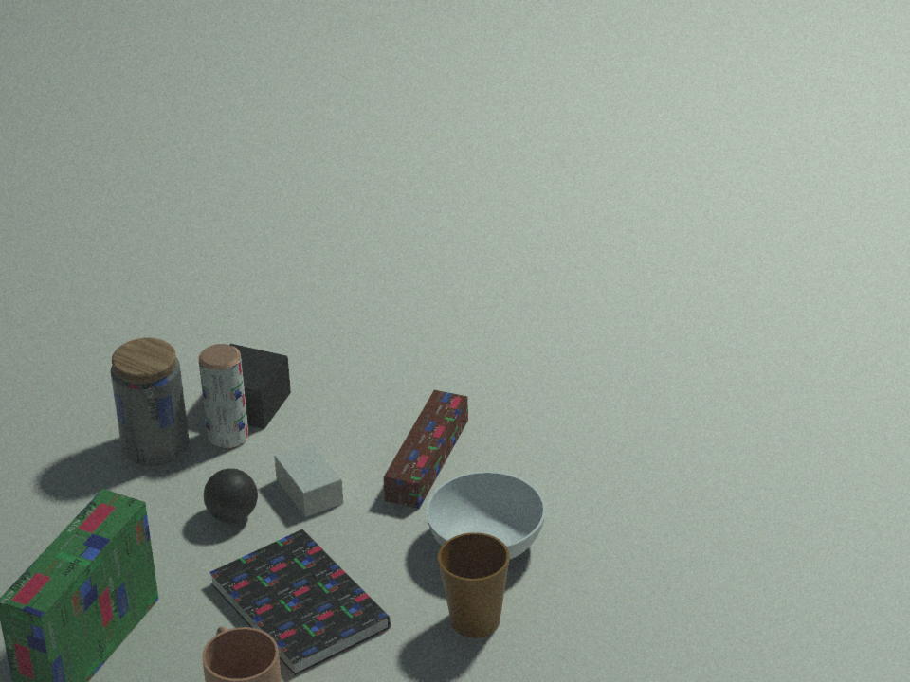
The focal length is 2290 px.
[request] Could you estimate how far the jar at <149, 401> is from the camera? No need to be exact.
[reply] 285 cm
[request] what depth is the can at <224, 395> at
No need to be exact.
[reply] 288 cm
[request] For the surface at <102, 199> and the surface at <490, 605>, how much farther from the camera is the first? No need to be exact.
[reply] 80 cm
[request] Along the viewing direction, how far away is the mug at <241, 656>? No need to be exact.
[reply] 255 cm
